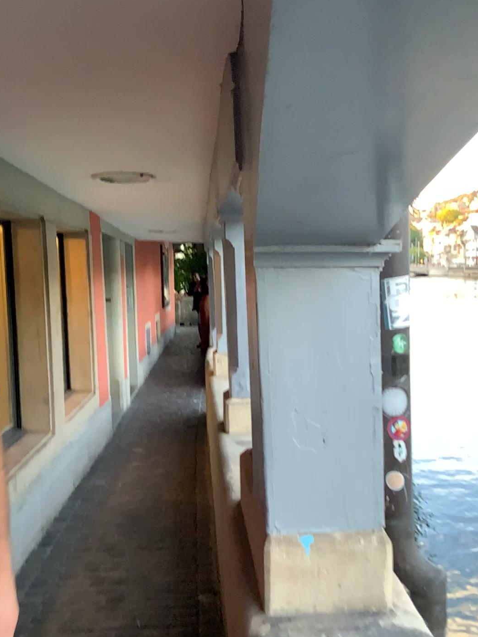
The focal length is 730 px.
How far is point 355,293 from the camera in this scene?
1.71m

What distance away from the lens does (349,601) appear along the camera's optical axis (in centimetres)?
172

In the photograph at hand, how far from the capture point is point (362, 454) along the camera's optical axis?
68.8 inches

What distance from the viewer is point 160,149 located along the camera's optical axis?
364cm

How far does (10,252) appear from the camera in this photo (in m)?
4.62

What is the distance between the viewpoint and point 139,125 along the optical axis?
3.10 meters

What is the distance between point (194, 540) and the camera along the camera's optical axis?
4.00 meters

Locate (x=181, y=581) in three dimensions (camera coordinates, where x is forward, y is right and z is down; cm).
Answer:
(349, -28, 127)

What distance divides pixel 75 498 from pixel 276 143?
414 cm

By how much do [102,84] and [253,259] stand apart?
1.05 metres

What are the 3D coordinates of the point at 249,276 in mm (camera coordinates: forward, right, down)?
(1701, 25, -98)

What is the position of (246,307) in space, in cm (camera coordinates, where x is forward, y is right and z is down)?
(172, 2, -3)

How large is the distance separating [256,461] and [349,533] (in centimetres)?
28

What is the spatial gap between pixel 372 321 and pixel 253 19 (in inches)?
38.5

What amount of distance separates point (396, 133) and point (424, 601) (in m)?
1.46

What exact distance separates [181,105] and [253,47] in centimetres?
186

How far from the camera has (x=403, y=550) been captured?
2.04 meters

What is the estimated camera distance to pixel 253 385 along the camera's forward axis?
1.73 metres
